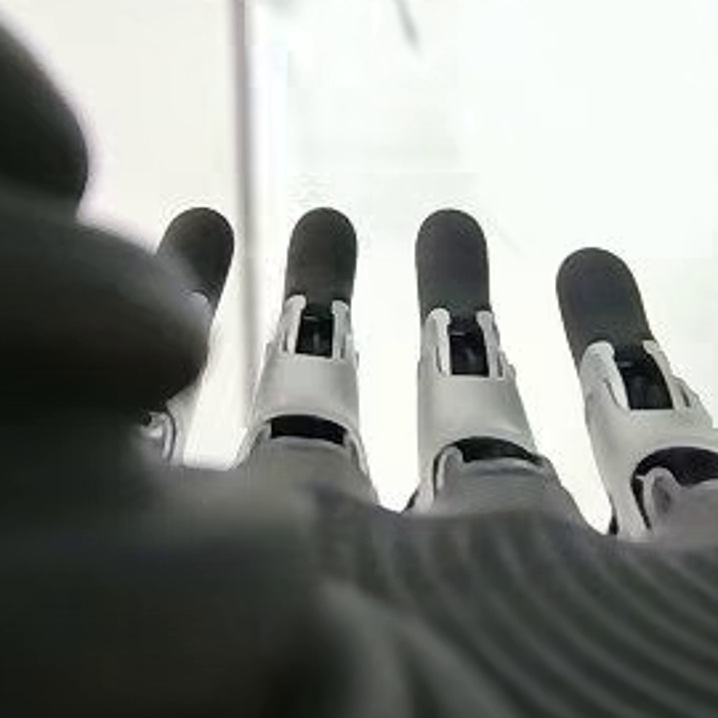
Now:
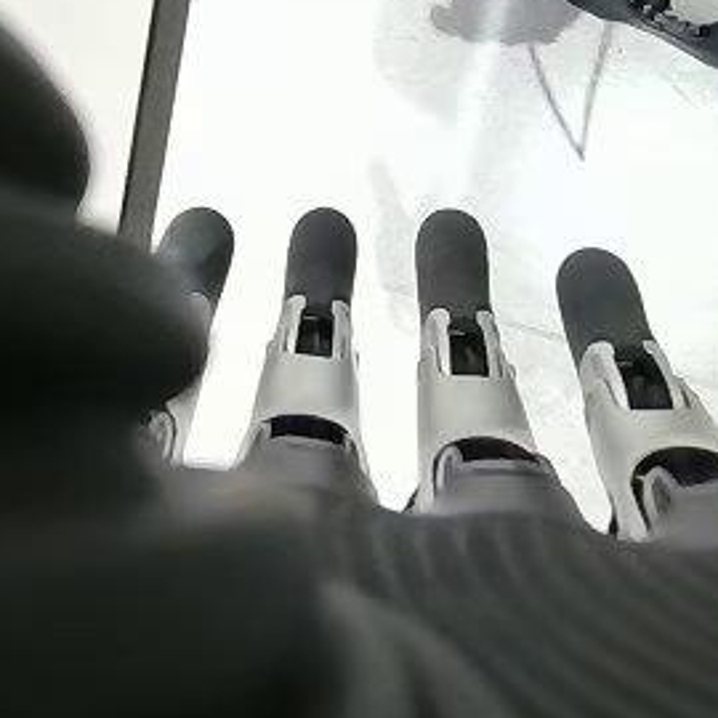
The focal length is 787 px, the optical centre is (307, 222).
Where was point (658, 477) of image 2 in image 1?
on the gripper
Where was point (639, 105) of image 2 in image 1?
out of view
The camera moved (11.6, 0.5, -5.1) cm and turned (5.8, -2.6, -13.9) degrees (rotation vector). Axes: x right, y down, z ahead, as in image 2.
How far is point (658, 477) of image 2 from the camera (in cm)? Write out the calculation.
In image 1: it moves with the camera, so can't triangulate
Depth: about 8.4 cm
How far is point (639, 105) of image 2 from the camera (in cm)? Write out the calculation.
In image 1: out of view, so can't triangulate
Depth: about 53.5 cm
